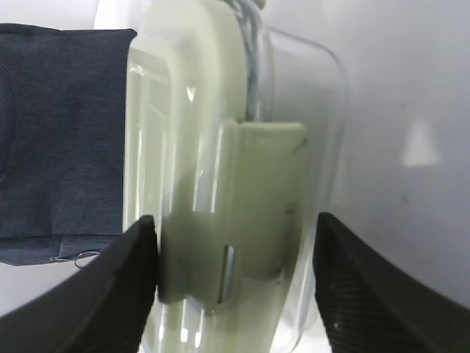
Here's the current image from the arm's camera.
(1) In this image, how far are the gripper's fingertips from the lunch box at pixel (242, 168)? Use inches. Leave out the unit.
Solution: 1.8
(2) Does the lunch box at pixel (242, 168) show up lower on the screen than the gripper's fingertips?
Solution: no
